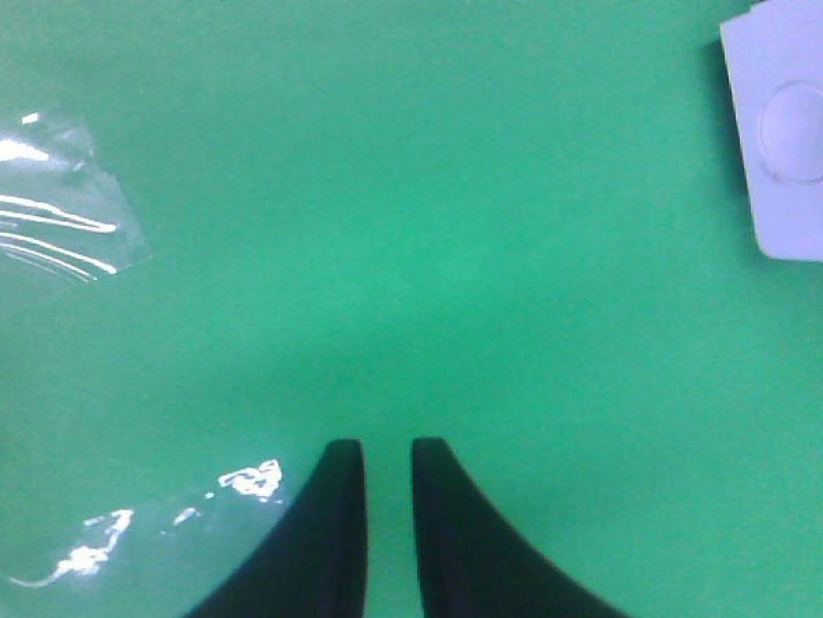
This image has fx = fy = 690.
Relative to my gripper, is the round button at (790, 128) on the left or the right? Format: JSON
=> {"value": "right"}
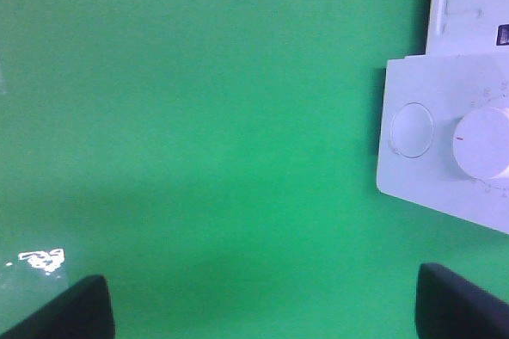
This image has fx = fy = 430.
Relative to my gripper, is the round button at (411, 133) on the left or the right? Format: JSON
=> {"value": "right"}
